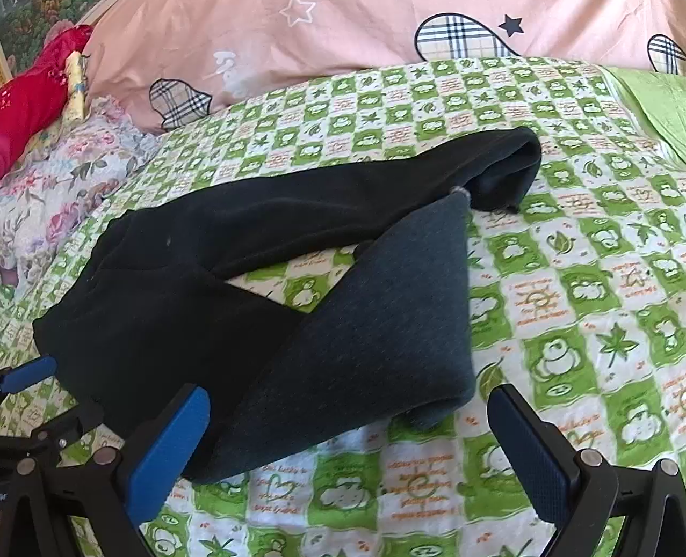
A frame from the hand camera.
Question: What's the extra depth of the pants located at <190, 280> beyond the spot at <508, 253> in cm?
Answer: 5.5 centimetres

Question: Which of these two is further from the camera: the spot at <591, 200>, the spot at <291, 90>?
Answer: the spot at <291, 90>

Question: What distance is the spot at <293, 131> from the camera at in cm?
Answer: 44.9 centimetres

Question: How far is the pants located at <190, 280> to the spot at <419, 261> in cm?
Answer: 21.3 centimetres

